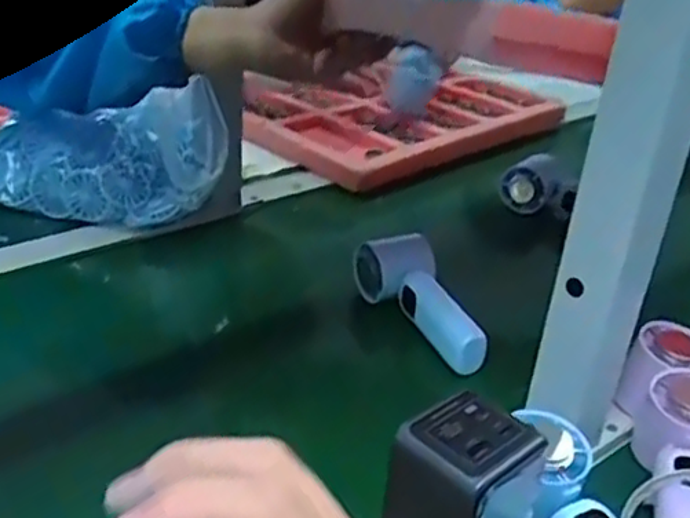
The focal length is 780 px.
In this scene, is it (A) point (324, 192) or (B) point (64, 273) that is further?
(A) point (324, 192)

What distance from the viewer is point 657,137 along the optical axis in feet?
1.30

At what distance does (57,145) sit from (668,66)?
58.2cm

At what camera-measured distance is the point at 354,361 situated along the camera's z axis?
72.8cm

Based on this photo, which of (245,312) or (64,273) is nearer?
(64,273)

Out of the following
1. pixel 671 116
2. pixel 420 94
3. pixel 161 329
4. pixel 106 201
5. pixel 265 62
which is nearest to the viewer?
pixel 671 116

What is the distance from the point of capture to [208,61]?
67.7cm

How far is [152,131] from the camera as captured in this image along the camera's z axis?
769 mm

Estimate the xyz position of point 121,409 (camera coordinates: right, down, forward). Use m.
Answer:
(-0.232, 0.157, 0.801)

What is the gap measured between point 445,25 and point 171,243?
1.547 feet

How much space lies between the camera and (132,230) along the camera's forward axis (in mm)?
758

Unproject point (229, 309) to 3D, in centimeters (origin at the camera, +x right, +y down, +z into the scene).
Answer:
(-13.5, 5.8, 90.1)

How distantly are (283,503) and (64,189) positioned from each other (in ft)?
2.03

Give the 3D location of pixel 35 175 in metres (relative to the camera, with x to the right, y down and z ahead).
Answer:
(-0.310, -0.083, 0.766)

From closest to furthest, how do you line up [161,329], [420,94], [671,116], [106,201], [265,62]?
[671,116] → [265,62] → [106,201] → [161,329] → [420,94]

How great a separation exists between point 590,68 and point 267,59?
319mm

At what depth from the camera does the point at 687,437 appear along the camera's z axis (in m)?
0.49

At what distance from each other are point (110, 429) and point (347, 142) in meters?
0.42

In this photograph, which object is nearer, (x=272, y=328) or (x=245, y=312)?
(x=272, y=328)

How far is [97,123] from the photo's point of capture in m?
0.75

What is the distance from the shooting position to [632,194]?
41.8cm

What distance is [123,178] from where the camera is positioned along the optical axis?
0.74 m

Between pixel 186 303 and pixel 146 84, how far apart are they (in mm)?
274
